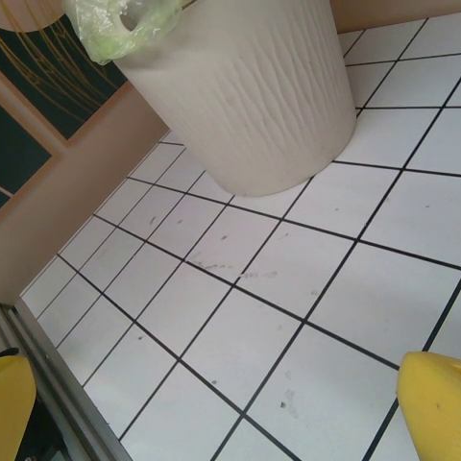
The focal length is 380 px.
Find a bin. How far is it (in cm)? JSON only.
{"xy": [254, 95], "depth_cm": 38.4}
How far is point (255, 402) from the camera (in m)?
0.331
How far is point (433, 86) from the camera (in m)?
0.460
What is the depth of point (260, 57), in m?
0.359
